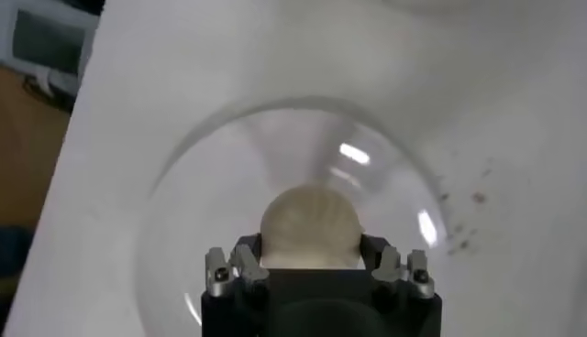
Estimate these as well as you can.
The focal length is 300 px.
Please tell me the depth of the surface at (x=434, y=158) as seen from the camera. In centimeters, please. 33.3cm
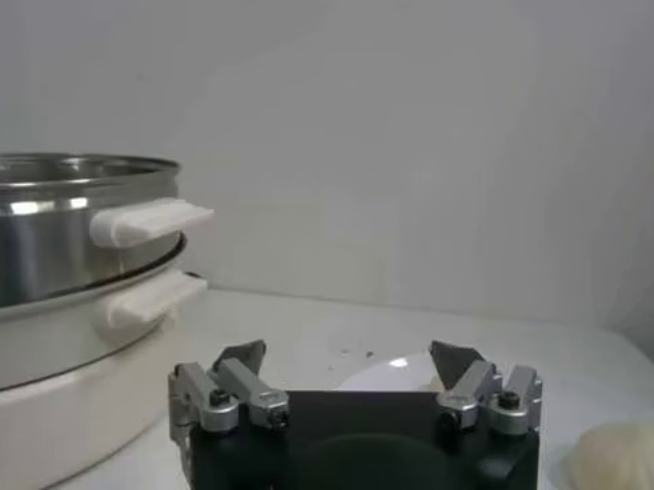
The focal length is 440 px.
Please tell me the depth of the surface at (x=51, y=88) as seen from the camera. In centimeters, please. 68.4cm
